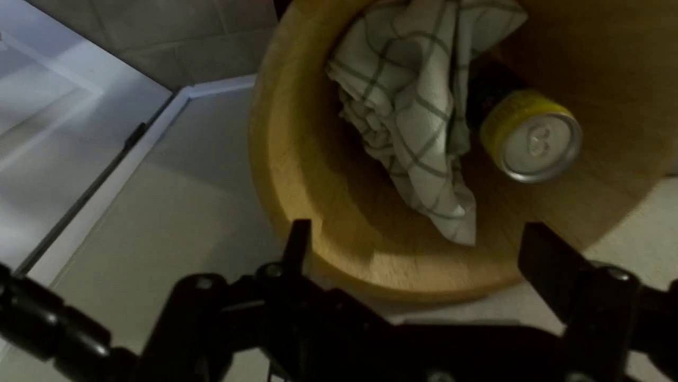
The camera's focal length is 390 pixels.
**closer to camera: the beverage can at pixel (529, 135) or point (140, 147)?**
the beverage can at pixel (529, 135)

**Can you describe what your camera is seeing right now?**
A large round wooden bowl on a pale surface holds a checked cloth and a yellow and dark can, with my open black gripper in front of it.

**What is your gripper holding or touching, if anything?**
It isn't holding anything

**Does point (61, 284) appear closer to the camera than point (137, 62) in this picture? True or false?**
true

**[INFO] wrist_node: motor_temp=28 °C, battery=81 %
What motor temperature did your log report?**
28 °C

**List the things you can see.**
Wooden bowl, checked cloth, drink can, pale surface, tiled wall, black gripper

